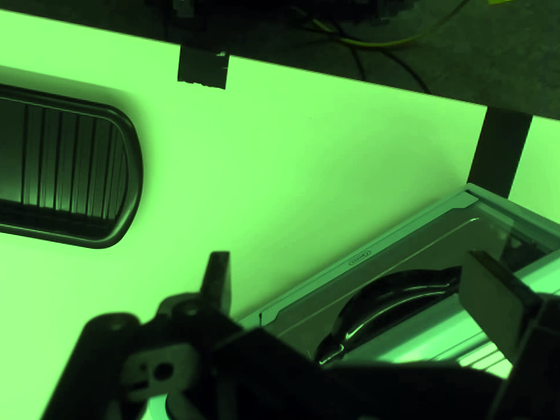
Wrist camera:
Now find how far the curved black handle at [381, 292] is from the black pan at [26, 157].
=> 15.1 inches
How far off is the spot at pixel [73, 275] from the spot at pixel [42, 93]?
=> 8.1 inches
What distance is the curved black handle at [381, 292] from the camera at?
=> 12.3 inches
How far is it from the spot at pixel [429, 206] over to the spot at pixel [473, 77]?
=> 35.5 inches
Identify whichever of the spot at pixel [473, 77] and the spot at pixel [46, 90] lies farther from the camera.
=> The spot at pixel [473, 77]
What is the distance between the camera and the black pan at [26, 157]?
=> 17.5 inches
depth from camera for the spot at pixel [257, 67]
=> 17.3 inches
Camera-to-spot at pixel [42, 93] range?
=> 16.5 inches
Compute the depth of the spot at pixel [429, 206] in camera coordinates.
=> 19.1 inches
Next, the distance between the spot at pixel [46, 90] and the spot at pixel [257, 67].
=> 8.7 inches
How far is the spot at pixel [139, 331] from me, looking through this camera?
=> 4.2 inches
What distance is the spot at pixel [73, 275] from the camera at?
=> 19.3 inches
